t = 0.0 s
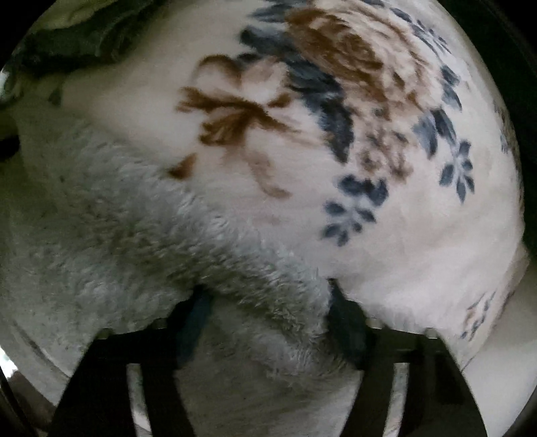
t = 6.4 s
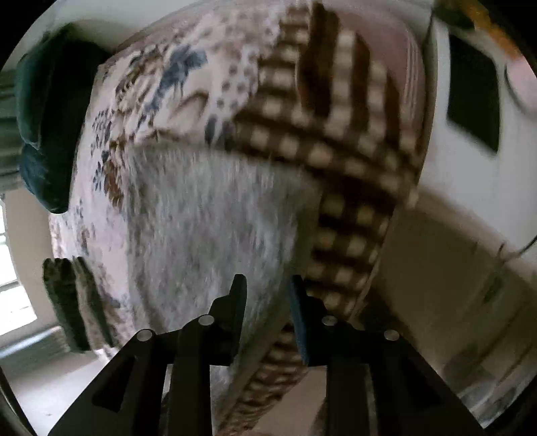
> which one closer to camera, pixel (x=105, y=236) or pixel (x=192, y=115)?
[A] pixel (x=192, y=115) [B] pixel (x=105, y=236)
[A]
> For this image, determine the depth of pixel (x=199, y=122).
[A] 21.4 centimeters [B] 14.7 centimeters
[A]
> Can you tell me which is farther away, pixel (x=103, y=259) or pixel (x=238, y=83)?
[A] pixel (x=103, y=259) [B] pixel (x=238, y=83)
[A]
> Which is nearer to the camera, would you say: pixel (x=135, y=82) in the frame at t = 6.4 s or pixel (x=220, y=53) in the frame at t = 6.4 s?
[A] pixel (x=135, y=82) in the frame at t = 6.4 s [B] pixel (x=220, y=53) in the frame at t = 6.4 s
[B]
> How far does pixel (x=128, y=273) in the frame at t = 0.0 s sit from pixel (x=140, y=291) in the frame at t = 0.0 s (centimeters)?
0.9 centimeters
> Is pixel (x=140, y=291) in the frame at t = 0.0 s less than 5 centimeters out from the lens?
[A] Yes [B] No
[B]
